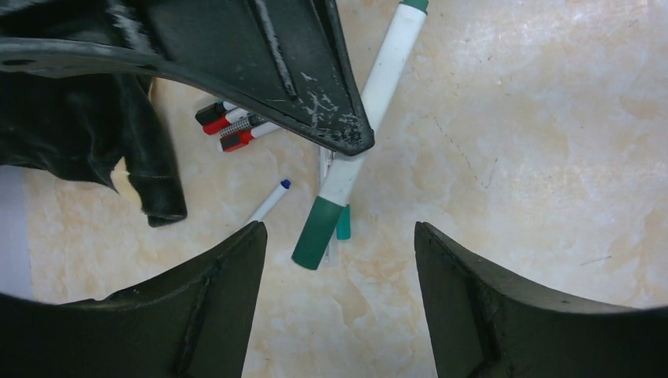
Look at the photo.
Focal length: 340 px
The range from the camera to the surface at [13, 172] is 18.1 in.
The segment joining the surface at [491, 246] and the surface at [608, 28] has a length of 6.6 in.
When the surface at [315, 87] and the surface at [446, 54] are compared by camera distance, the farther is the surface at [446, 54].
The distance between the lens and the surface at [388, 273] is 11.3 in.
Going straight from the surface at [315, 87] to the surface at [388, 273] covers 8.0 in.
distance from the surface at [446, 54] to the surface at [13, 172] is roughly 22.4 in
